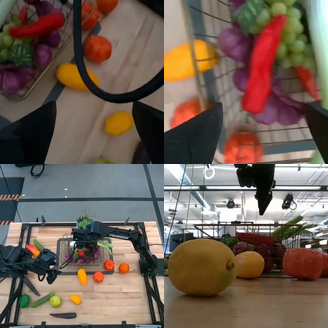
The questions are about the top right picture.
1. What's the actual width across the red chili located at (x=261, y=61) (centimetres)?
about 2.9 cm
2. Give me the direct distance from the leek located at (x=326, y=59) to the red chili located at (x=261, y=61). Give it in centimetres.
about 7.9 cm
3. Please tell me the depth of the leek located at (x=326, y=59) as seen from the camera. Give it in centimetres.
about 17.7 cm
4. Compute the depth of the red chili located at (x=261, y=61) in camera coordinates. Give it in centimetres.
about 17.1 cm
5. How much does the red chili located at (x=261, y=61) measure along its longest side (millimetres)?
about 119 mm
